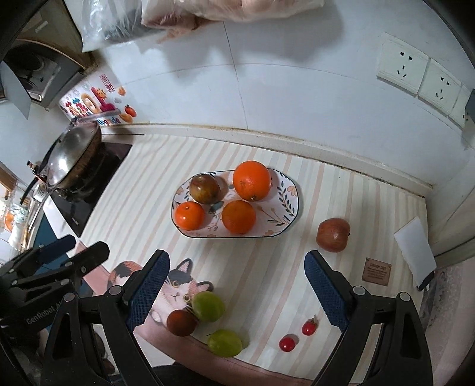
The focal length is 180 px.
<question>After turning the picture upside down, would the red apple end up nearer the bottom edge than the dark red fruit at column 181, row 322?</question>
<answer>yes</answer>
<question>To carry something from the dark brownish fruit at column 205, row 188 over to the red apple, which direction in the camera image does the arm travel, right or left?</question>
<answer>right</answer>
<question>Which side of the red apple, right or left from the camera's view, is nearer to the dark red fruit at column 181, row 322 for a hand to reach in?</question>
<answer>left</answer>
